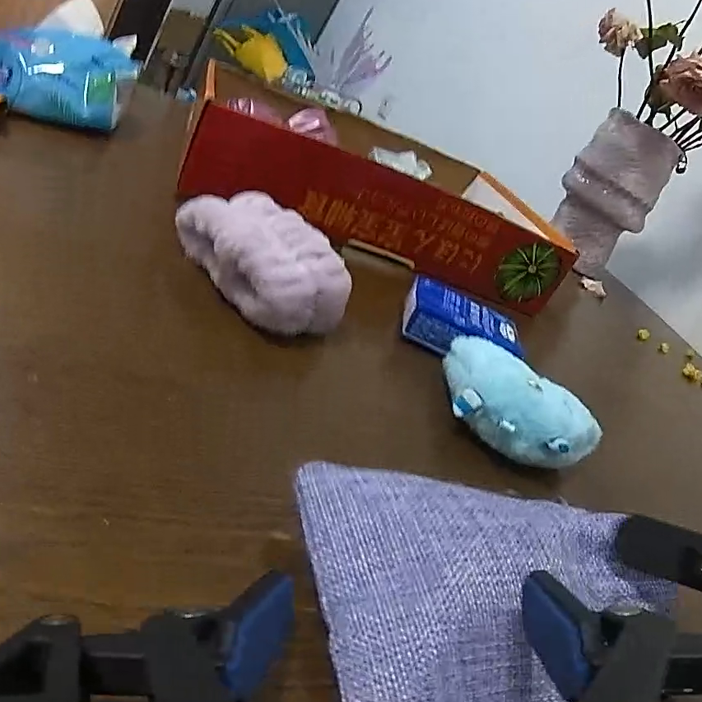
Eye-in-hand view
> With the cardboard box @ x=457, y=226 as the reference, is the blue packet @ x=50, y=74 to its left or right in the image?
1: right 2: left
2: left
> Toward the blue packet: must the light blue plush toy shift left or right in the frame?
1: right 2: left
2: left
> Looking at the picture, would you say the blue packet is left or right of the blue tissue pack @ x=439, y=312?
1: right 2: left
2: left
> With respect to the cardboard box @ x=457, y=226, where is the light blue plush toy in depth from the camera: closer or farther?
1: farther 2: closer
2: closer
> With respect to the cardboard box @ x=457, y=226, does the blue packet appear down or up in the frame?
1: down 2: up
2: up
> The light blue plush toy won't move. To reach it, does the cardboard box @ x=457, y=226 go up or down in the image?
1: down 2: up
1: down
